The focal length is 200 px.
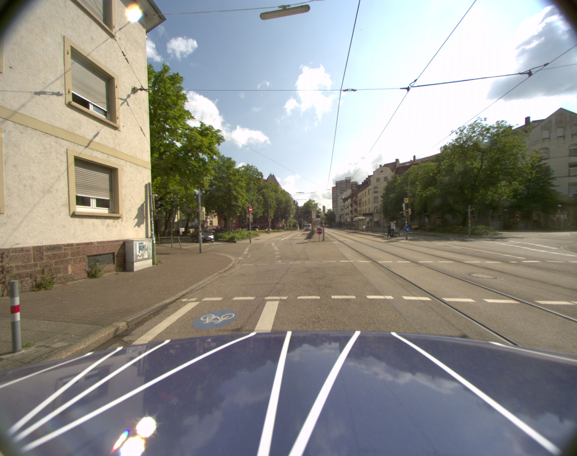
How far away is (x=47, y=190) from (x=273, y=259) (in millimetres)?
8026

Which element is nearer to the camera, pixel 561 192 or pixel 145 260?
pixel 145 260

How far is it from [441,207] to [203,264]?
116 feet

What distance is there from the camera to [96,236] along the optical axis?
6.20 metres

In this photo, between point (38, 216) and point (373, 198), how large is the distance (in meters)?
73.3

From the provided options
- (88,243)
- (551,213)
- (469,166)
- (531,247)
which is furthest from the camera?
(551,213)

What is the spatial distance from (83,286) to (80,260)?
0.74 meters

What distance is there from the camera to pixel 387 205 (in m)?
50.6

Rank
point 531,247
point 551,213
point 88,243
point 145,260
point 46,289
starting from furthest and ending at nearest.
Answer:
point 551,213 → point 531,247 → point 145,260 → point 88,243 → point 46,289

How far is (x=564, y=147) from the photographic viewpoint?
35.1 meters

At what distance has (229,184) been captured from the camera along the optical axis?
26160mm

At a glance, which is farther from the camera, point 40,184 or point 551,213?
point 551,213

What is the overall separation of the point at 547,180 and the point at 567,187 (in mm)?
8763

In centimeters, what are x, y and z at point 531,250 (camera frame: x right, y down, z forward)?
(1304, 110, 1093)

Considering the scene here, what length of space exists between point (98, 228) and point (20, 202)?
1785mm

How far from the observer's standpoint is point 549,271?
6.37m

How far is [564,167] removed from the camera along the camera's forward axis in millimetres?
35166

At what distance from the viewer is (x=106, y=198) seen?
6631 mm

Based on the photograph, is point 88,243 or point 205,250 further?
point 205,250

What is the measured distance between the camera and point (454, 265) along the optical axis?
7.49 m

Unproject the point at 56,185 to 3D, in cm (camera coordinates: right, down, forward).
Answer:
(-604, -116, 525)

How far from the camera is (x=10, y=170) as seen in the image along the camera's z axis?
4.44 m

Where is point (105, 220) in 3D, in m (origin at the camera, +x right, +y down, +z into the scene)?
(-5.81, -0.31, 6.40)
